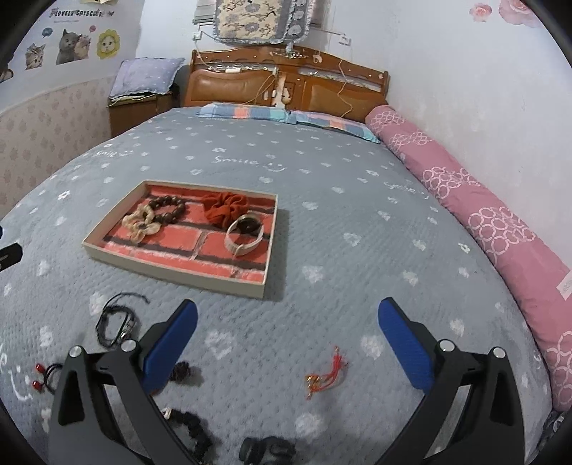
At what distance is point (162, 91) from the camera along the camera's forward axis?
1294mm

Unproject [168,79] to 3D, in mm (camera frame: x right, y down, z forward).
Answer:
(-987, -1290, 1292)

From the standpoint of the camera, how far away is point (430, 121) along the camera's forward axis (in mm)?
1038

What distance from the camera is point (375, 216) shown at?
0.526m

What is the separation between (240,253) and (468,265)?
1.784ft

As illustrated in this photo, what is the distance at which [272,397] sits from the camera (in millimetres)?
191

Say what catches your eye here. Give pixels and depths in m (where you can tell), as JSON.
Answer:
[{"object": "dark bead bracelet", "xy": [178, 209]}, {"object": "rolled pink quilt", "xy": [483, 222]}, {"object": "white-strapped watch", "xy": [247, 236], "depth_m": 0.390}, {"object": "red tasselled charm", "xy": [326, 378], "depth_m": 0.214}, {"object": "shallow brick-patterned tray", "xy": [172, 268], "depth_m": 0.266}, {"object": "beige scrunchie", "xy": [139, 224], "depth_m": 0.336}]

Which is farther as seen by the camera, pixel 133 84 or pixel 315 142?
pixel 133 84

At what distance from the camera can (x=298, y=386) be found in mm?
206

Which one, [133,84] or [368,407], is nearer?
[368,407]

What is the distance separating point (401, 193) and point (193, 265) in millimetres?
688

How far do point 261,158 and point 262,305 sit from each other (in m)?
0.561

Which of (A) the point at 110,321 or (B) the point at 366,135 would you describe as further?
(B) the point at 366,135

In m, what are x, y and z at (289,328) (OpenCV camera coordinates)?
(0.003, 0.121, 0.266)

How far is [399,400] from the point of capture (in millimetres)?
186

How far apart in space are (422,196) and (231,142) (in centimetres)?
79.1

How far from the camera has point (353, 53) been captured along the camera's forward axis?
4.570 ft

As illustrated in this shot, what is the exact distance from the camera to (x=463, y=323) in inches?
11.07
